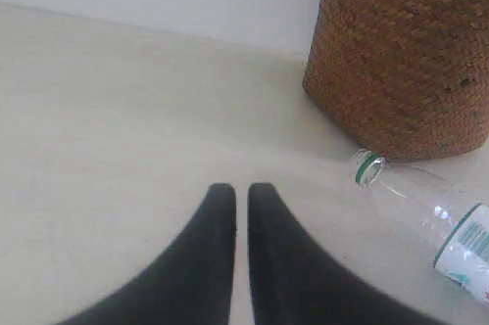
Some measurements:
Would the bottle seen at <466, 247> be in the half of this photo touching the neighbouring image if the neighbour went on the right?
yes

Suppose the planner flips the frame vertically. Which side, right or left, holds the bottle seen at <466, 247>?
right

